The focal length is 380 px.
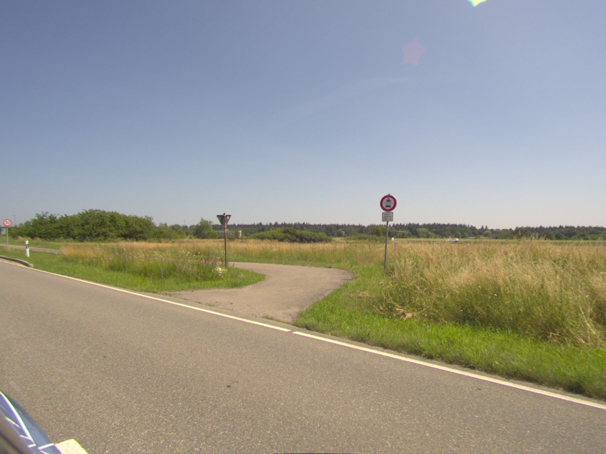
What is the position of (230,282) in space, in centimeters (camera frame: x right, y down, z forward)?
(-243, 181, 1288)

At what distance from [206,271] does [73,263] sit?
10348 millimetres

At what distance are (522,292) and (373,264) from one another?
11.8 m

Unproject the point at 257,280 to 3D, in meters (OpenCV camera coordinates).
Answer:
(-1.58, 1.82, 13.30)

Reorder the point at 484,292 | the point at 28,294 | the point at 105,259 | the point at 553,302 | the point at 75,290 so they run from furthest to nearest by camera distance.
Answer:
the point at 105,259, the point at 75,290, the point at 28,294, the point at 484,292, the point at 553,302

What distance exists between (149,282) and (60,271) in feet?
19.5

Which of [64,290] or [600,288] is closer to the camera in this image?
[600,288]

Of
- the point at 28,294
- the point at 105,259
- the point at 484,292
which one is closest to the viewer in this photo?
the point at 484,292

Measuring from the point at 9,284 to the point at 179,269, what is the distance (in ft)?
16.3

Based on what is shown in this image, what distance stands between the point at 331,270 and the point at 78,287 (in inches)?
380

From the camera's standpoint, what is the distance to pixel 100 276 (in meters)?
14.1

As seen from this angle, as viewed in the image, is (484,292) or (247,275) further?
(247,275)

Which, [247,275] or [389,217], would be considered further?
[247,275]

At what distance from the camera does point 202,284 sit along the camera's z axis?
1277cm

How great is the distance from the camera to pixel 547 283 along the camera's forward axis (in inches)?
245

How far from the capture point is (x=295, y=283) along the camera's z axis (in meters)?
12.8

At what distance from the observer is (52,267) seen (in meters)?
18.0

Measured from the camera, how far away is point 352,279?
1362 cm

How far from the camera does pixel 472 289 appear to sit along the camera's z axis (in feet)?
23.1

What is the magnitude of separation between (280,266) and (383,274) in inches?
303

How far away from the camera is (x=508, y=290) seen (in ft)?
22.5

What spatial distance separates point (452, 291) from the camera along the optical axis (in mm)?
7469

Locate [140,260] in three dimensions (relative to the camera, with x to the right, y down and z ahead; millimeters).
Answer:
(-6881, 1401, 16282)
